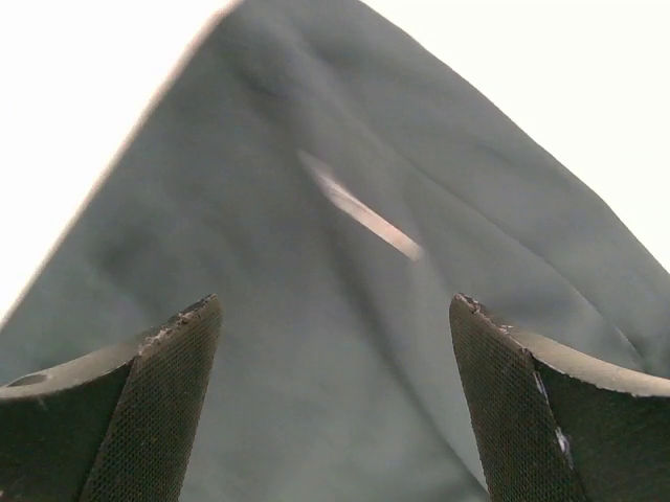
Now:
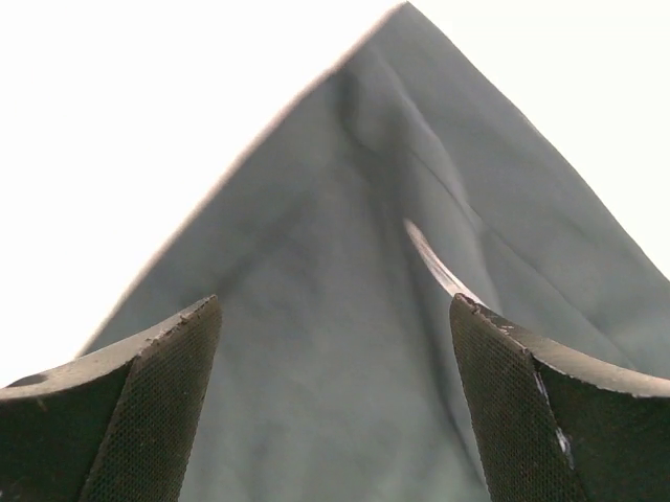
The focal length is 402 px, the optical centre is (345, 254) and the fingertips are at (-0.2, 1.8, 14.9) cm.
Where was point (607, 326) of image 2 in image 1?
[542, 248]
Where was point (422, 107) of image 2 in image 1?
[319, 45]
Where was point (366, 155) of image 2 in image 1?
[271, 100]
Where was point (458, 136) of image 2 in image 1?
[361, 73]
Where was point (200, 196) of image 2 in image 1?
[110, 156]
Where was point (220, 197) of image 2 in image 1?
[130, 155]
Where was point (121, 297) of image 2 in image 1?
[36, 271]
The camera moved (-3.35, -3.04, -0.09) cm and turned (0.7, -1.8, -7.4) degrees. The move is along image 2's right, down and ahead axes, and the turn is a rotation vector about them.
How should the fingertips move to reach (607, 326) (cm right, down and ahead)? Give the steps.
Same point in image 1: (542, 248)
Lens distortion: small
Corrected for the turn = (542, 248) rotated by (-0.7, 1.8, 7.4) degrees = (557, 280)
Parallax in x = 557 − 607 = -50 px
Pixels from centre = 557 − 345 = 212 px
Depth = (focal length × move right − pixels from centre × move ahead) ÷ parallax = (402 × (-3.35) − 212 × (-0.09)) ÷ (-50) = (-1346.7 − (-19.08)) ÷ (-50) = -1327.62 ÷ (-50) = 26.6 cm
Right of the camera ≈ 17.5 cm
Down from the camera ≈ 4.8 cm
Offset = (right, down, depth) − fingertips = (17.5, 4.8, 26.6) − (-0.2, 1.8, 14.9) = (17.7, 3.0, 11.7) cm
Between the fingers? no
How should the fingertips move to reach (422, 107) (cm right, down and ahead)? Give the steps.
Same point in image 1: (319, 45)
Lens distortion: small
Corrected for the turn = (319, 45) rotated by (-0.7, 1.8, 7.4) degrees = (358, 51)
Parallax in x = 358 − 422 = -64 px
Pixels from centre = 358 − 345 = 13 px
Depth = (focal length × move right − pixels from centre × move ahead) ÷ parallax = (402 × (-3.35) − 13 × (-0.09)) ÷ (-64) = (-1346.7 − (-1.17)) ÷ (-64) = -1345.53 ÷ (-64) = 21.0 cm
Right of the camera = (x − centre x) × depth ÷ focal length = (422 − 345) × 21.0 ÷ 402 = 4.0 cm
Down from the camera = (y − centre y) × depth ÷ focal length = (107 − 254) × 21.0 ÷ 402 = -7.7 cm
Offset = (right, down, depth) − fingertips = (4.0, -7.7, 21.0) − (-0.2, 1.8, 14.9) = (4.2, -9.5, 6.1) cm
Between the fingers? no
